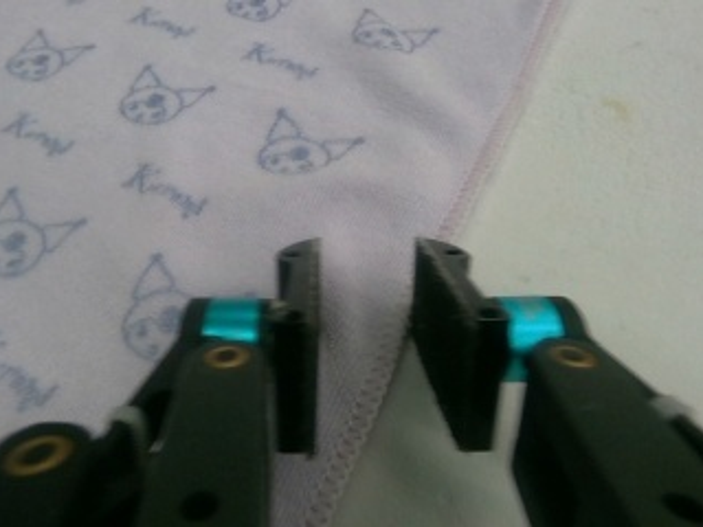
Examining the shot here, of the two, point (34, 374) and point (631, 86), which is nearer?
point (34, 374)

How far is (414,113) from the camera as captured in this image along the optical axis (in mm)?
138

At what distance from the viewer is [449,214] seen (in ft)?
0.370

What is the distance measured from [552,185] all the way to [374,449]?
88mm

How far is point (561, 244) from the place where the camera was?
0.406 ft

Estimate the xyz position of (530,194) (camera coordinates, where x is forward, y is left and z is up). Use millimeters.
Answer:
(132, -48, 19)

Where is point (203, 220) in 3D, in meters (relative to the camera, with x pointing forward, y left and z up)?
(0.118, 0.037, 0.011)

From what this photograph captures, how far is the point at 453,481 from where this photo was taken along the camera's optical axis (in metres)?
0.085

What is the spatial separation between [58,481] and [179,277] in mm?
62

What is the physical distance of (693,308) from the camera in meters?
0.115

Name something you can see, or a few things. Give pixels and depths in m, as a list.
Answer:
- towel (126,141): 0.138 m

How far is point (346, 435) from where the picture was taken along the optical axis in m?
0.087

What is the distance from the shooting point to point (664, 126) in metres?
0.145

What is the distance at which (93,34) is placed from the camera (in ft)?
0.556

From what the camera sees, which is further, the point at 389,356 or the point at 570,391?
the point at 389,356

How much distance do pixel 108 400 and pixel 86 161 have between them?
3.00 inches

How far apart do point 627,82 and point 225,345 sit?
15.2cm

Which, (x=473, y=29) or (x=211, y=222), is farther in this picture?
(x=473, y=29)
